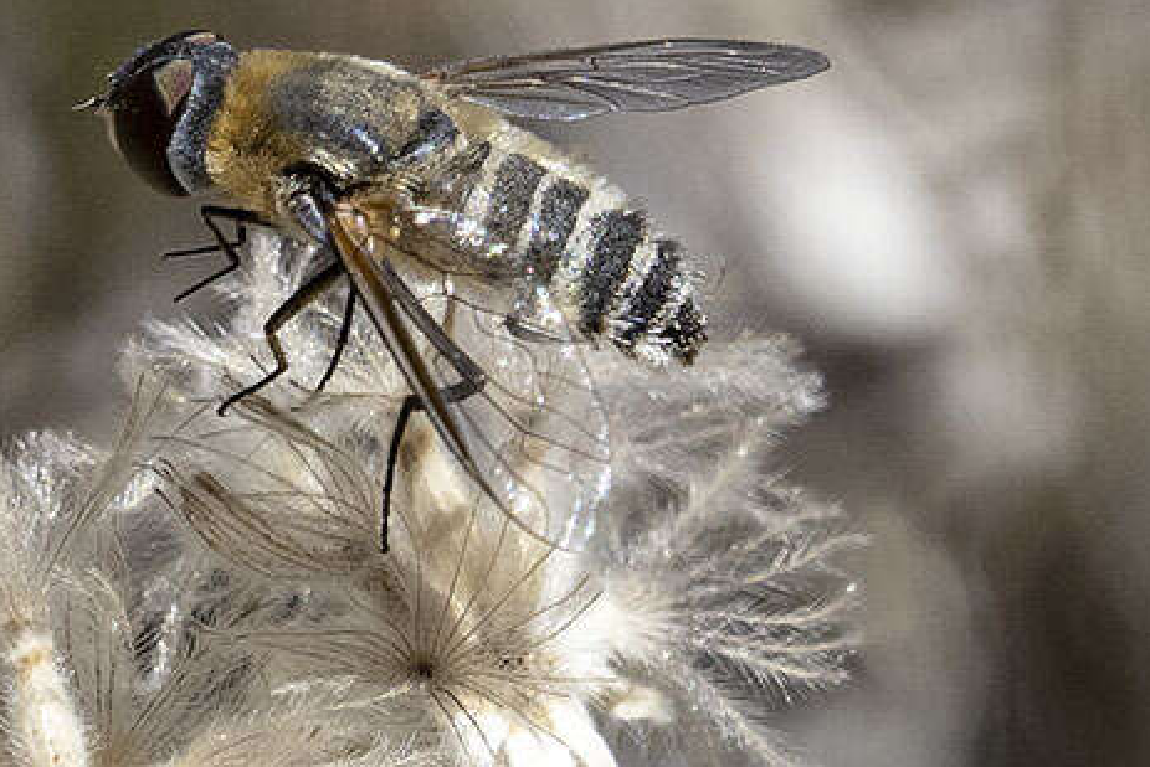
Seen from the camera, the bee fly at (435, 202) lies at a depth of 2.9 inches.
